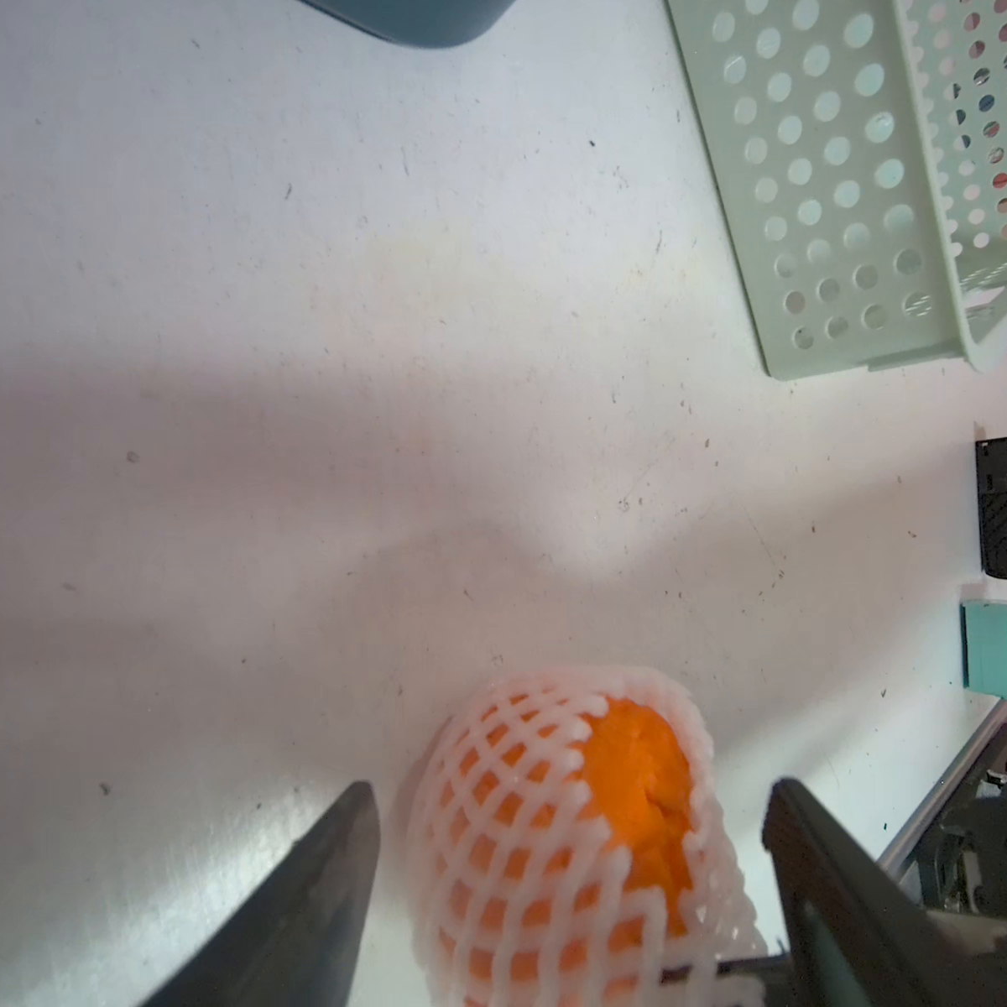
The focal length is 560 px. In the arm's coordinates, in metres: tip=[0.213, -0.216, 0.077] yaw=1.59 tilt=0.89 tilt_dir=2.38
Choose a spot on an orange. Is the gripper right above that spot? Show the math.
Orange: pixel (635, 785)
Where the gripper would land: (440, 747)
Error right in the picture ~ 0.022 m
Error up in the picture ~ -0.001 m
Picture right, in the arm's axes = (cos(yaw), sin(yaw)) = (cos(1.59), sin(1.59)) = (-0.019, 1.000)
Picture up, in the arm's axes = (-sin(yaw), cos(yaw)) = (-1.000, -0.019)
Move = error right * picture right + error up * picture up = 0.022 * (-0.019, 1.000) + (-0.001) * (-1.000, -0.019) = (0.001, 0.022) m
Goal = tip + move = (0.213, -0.216) + (0.001, 0.022) = (0.214, -0.194) m
Distance to move = sqrt(0.001**2 + 0.022**2) = 0.022 m
Lined up (within 0.02 m)? 0.022 >= 0.02, so no
